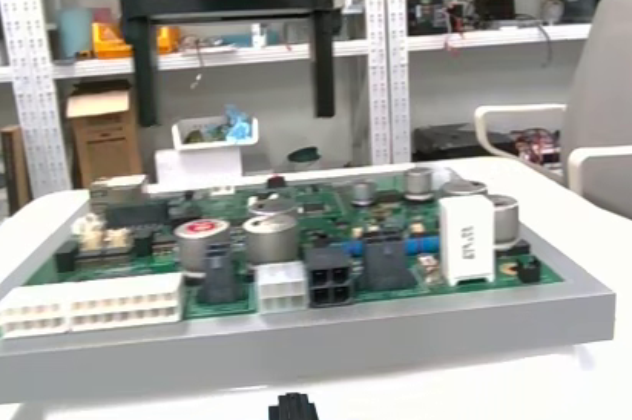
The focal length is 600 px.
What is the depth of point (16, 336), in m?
0.172
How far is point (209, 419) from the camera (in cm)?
18.4
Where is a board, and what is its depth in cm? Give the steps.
Location: (307, 273)
Edges: (2, 300), (564, 254)
Size in the image = √((564 − 2)² + (300 − 254)²) = 564 px
True size ≈ 18.2 cm
Depth = focal length × true size / size in the image = 600 × 18.2 / 564 = 19.4 cm
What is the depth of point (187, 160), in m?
2.444
